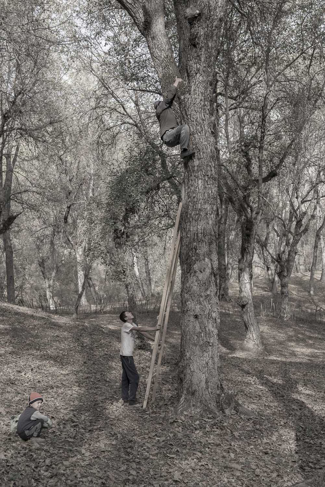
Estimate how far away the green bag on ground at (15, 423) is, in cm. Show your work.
Edges: (17, 414), (13, 432)
Physical size ≈ 21.9 cm
Apparent size = √((17 - 13)² + (432 - 414)²) = 18 px
Focal length ≈ 420 px
Depth = focal length × physical size / apparent size = 420 × 21.9 / 18 = 511.0 cm
